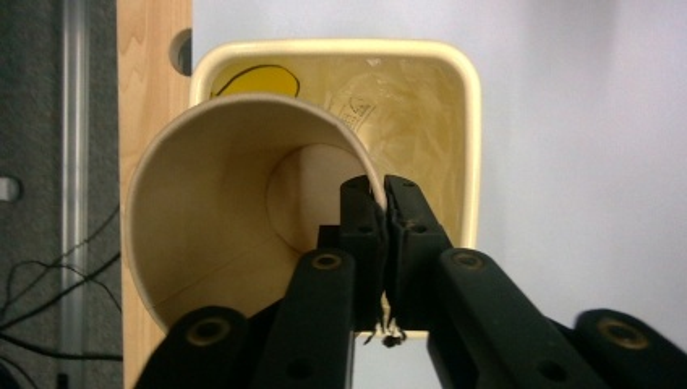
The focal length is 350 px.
Point [493, 158] is how far from the camera?
31.9 centimetres.
Depth reading at point [250, 54]?
19.3 centimetres.
Where along the depth axis is point [666, 334], counting from the camera?
30.6 centimetres.
Depth of point [396, 250] from the viewer?
8.2 centimetres.
How do point [657, 123] and point [80, 158] compare, which is closer to the camera?
Point [657, 123].
Tell me the distance from the viewpoint to point [674, 234].
30.1 centimetres.
how far away is point [250, 54] from point [493, 158]
23.0 centimetres.
